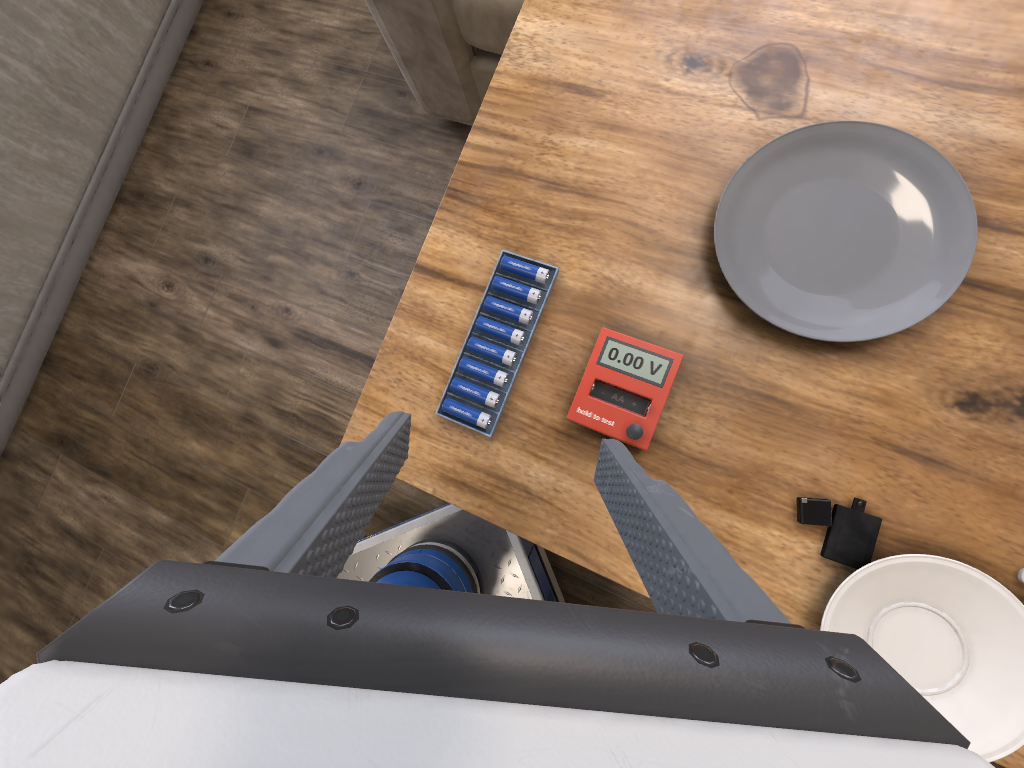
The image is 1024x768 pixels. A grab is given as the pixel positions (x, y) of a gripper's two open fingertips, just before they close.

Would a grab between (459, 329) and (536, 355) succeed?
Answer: Yes

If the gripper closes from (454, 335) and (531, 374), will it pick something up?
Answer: Yes

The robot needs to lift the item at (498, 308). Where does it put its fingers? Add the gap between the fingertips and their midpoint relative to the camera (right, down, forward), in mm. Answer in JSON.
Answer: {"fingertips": [[458, 327], [537, 356]], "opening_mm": 87, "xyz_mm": [-15, -43, 405]}

